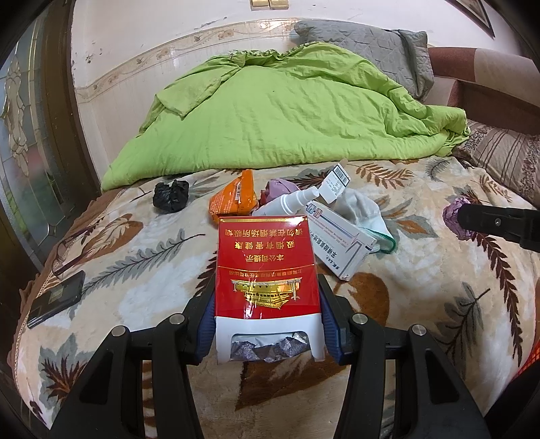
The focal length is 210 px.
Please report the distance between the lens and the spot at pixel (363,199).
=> 0.244 meters.
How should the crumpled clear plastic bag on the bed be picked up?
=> Pinch a loose fold of it gently and lift slowly, since it is thin and can slip or tear.
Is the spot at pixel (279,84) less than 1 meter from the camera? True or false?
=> True.
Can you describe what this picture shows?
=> A black gripper holds a red and white packet over a bed with a leaf-patterned sheet, where wrappers, a plastic bag and other small items lie in front of a bright green blanket and some pillows.
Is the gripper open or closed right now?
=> It is closed around an object, with its black fingers holding a red and white packet.
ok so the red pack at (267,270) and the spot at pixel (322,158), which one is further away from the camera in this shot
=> The spot at pixel (322,158).
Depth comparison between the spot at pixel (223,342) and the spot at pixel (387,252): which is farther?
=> The spot at pixel (387,252).
